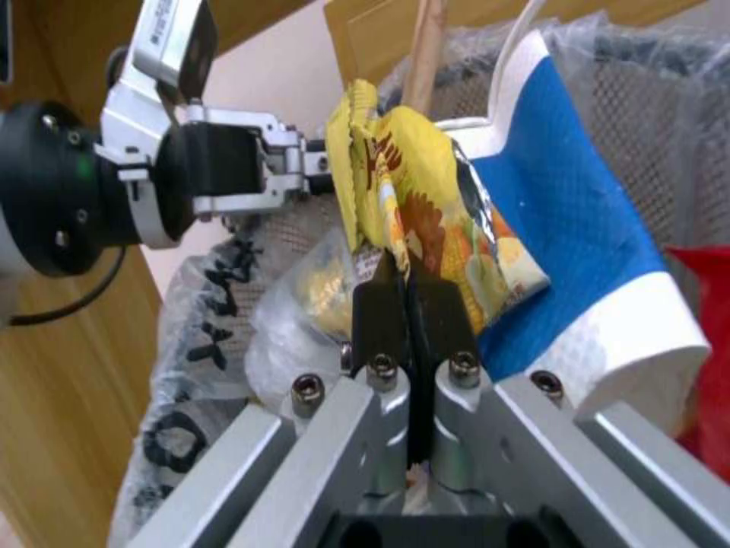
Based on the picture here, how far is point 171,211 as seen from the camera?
184mm

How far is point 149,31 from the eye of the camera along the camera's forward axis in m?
0.169

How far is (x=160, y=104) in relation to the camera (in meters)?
0.172

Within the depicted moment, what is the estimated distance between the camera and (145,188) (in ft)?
0.574

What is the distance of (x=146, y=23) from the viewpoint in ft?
0.551

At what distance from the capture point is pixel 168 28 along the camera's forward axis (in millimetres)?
171

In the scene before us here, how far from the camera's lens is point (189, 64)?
0.177m

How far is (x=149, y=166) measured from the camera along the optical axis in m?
0.168
